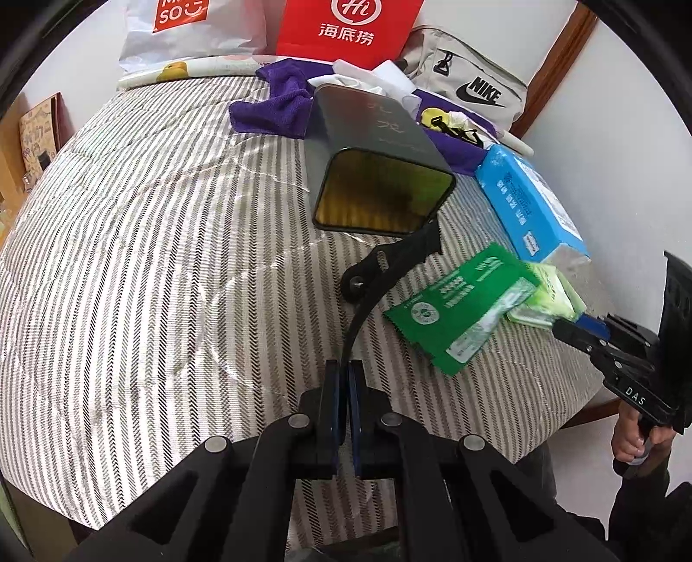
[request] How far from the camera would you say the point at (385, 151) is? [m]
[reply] 0.121 metres
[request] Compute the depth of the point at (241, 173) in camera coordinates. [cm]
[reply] 17.4 centimetres
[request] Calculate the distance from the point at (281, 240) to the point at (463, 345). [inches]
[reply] 4.9 inches
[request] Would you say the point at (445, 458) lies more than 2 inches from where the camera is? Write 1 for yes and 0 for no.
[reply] 1
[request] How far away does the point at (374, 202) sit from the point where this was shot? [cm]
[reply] 15.0 centimetres
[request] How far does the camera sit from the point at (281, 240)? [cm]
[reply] 15.4 centimetres
